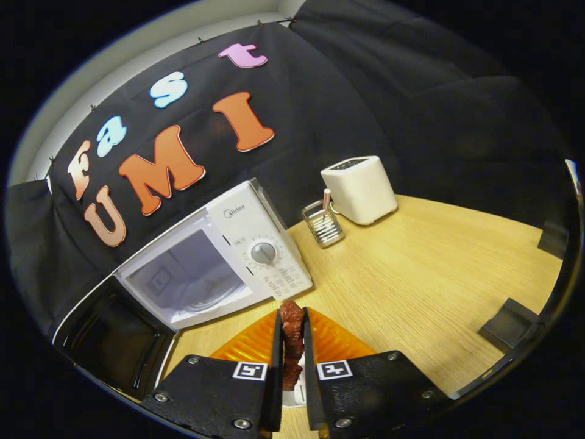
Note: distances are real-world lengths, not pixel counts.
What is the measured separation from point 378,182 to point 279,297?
0.35 m

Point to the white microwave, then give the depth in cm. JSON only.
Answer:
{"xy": [264, 244], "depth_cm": 30.1}

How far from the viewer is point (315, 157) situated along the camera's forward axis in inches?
27.96

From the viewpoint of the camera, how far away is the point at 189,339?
34.3 centimetres

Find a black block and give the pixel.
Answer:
(507, 317)

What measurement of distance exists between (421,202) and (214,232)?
19.15 inches

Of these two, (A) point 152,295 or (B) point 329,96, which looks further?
(B) point 329,96

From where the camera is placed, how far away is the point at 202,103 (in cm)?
56.7

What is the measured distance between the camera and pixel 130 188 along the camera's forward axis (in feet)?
1.94

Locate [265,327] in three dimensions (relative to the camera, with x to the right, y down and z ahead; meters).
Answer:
(-0.018, 0.079, 0.107)

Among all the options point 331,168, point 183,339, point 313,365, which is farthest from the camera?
point 331,168

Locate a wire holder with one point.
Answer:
(325, 223)

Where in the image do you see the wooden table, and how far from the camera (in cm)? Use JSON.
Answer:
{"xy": [416, 274], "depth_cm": 25.2}

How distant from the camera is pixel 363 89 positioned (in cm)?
60.6

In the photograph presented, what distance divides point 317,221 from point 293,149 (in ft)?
1.19

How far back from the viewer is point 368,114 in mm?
674

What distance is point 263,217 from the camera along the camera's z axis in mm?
291

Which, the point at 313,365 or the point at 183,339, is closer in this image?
the point at 313,365

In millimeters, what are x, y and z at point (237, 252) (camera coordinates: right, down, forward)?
(-88, 60, 301)

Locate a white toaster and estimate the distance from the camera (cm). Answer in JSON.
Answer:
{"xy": [359, 188], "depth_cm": 41.3}

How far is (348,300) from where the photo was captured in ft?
0.93

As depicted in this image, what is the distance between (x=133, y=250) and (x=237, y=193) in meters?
0.80
